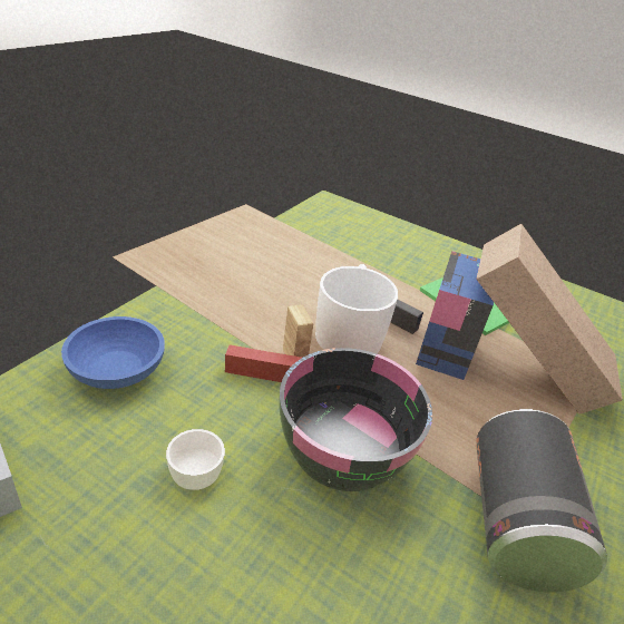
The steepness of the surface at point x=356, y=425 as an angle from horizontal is 0 deg.
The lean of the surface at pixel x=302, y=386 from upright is 14 deg.
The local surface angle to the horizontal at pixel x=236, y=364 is 90 deg.
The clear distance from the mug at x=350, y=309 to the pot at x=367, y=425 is 4.7 centimeters.
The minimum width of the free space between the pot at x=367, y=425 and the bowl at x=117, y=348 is 12.0 centimeters.
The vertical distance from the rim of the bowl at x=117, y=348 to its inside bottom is 2.5 centimeters.
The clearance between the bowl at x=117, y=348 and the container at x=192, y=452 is 7.3 centimeters.
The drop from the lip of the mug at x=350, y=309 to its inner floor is 6.2 centimeters.
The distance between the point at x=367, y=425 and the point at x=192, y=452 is 15.1 centimeters.
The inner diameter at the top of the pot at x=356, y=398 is 11.5 centimeters.
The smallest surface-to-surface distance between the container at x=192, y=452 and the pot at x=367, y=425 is 4.7 centimeters.
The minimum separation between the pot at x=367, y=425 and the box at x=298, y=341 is 4.0 centimeters.
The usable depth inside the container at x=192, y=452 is 1.9 centimeters.
